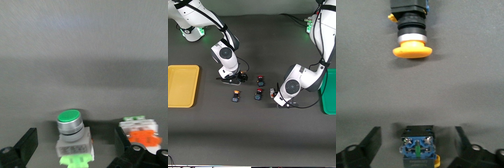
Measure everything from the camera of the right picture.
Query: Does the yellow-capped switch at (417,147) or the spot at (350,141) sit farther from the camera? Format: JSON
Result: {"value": "spot at (350,141)"}
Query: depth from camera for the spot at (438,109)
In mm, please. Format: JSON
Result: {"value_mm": 160}
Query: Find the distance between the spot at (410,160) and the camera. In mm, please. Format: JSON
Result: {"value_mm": 138}
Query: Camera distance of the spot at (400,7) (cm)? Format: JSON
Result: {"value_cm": 12}
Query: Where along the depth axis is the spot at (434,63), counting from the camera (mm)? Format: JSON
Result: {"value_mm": 155}
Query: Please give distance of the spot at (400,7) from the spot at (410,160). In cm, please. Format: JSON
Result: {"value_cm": 15}
